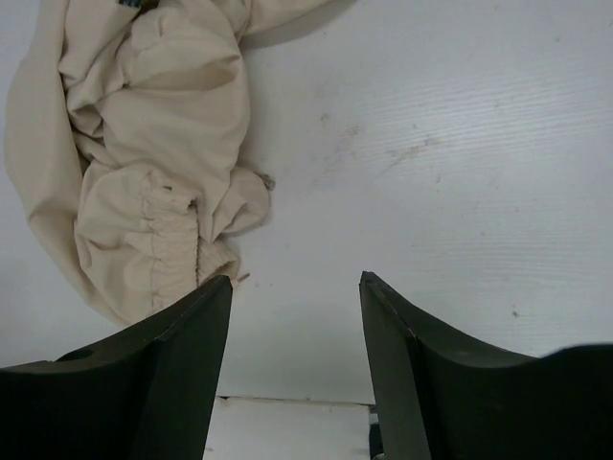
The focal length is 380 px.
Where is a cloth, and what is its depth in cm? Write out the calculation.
Pixel: (128, 103)
Opposite edges: (8, 102), (236, 165)
Size in pixels = sqrt((236 - 8)^2 + (165 - 102)^2) = 237 px
True size ≈ 20.7 cm
Depth = focal length * true size / size in pixels = 380 * 20.7 / 237 = 33.2 cm
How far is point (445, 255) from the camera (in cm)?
32.9
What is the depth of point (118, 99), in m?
0.32
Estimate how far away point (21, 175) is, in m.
0.32
